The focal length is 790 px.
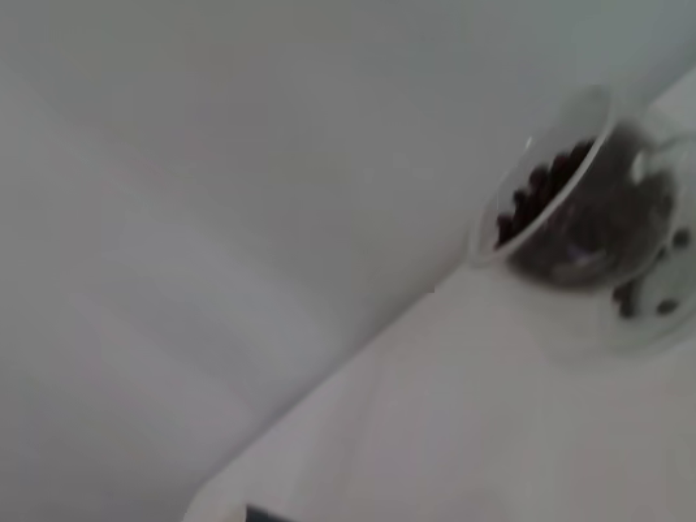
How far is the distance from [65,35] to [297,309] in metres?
0.279

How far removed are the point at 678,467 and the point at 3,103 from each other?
1.679 ft

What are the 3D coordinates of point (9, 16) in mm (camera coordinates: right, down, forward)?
(-225, -162, 535)

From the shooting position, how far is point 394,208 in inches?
23.06

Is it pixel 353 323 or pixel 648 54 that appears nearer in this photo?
pixel 648 54

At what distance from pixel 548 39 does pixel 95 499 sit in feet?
2.555

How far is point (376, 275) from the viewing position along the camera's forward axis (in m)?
0.637

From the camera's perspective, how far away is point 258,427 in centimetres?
80.8

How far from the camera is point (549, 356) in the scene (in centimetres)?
41.7

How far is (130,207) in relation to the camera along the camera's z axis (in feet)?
2.070

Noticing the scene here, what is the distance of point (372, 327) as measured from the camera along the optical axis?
678mm

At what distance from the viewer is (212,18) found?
0.507 meters

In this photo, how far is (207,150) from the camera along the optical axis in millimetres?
578

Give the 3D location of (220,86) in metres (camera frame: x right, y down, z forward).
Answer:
(-0.086, -0.118, 0.540)

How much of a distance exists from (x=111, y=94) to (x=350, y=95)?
0.565ft

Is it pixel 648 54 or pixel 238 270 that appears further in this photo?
pixel 238 270

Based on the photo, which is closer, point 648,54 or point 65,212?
point 648,54

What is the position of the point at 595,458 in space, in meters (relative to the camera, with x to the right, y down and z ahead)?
(0.106, 0.085, 0.337)

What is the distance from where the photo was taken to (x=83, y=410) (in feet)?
2.763

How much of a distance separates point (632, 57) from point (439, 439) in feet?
0.841

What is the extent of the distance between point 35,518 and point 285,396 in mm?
482
